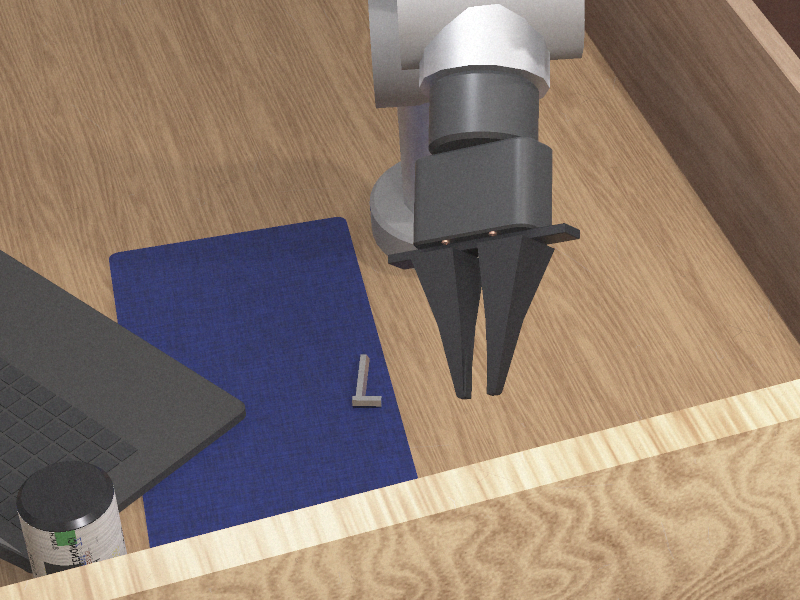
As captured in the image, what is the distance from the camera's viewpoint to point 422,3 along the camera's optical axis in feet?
4.291

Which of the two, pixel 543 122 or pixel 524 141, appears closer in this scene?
pixel 524 141

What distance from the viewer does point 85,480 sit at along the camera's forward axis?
1.495 metres

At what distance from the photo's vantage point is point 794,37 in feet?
11.283

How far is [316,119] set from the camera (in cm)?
200.2

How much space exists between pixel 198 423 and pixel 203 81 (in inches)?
18.72

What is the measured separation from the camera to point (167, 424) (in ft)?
5.540

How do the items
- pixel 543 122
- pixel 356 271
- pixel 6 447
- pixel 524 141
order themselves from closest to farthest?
pixel 524 141, pixel 6 447, pixel 356 271, pixel 543 122

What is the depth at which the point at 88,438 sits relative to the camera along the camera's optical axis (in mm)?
1681

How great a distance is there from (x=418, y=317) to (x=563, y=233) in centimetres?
52.7

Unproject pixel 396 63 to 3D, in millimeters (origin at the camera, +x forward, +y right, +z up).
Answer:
(1705, -3, 183)

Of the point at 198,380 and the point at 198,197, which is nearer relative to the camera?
the point at 198,380

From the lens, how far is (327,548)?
0.826m

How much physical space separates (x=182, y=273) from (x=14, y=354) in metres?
0.165

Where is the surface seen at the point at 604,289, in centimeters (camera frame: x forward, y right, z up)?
(180.1, 16.7, 0.9)

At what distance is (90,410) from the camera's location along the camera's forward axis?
1.705 metres

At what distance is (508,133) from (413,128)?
47.8 centimetres
